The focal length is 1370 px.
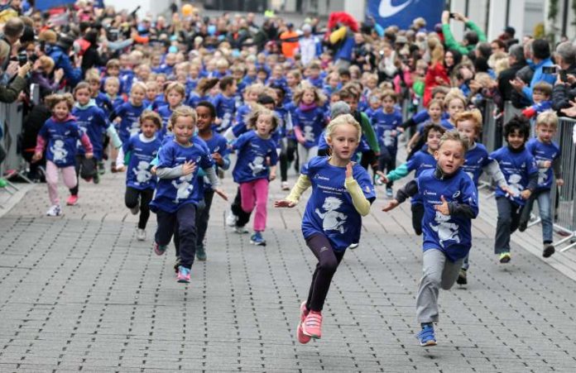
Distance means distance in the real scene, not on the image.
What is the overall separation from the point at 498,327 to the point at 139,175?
5256mm

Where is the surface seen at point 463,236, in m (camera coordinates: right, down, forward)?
(1.23, 0.35, 9.61)

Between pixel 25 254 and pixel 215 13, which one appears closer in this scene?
pixel 25 254

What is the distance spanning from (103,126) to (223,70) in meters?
8.86

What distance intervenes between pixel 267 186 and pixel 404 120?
14.7 meters

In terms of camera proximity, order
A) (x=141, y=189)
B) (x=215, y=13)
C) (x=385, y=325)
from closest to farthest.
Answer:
(x=385, y=325), (x=141, y=189), (x=215, y=13)

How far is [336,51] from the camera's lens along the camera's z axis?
33781 mm

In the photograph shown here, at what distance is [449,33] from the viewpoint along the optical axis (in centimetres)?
2389

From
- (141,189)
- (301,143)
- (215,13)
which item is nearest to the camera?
(141,189)

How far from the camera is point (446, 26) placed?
2350 centimetres

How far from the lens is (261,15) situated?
61312mm

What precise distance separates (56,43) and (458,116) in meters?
11.9

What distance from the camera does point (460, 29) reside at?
35.9 m

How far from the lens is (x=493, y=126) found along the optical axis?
2017 centimetres

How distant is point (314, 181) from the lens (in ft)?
30.6

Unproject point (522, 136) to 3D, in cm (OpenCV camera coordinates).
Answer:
(226, -49, 1316)

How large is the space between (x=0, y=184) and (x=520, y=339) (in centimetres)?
838

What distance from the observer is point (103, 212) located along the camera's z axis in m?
16.4

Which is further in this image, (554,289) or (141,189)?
(141,189)

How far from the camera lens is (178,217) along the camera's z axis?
11.5 metres

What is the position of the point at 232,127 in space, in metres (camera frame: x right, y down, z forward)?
(-0.61, -0.65, 15.22)

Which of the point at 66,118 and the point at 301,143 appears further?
the point at 301,143

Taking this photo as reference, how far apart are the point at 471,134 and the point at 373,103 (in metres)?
9.10
